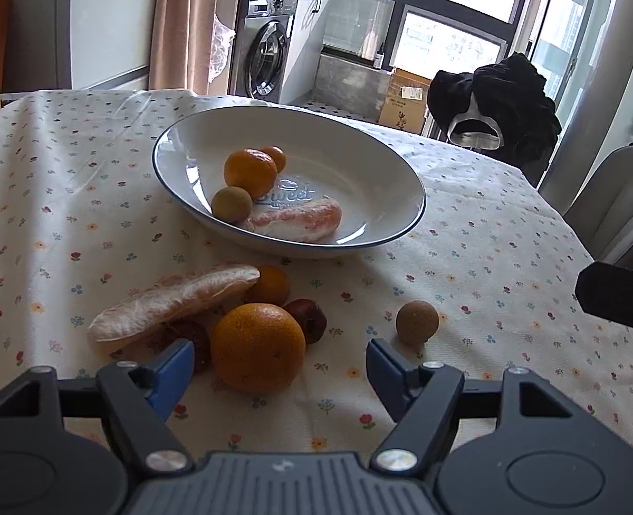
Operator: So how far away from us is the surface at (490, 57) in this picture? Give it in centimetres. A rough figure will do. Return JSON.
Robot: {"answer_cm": 232}
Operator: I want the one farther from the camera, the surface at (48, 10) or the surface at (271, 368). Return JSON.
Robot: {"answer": "surface at (48, 10)"}
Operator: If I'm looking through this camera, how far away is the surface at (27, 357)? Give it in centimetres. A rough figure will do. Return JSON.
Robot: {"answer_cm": 14}
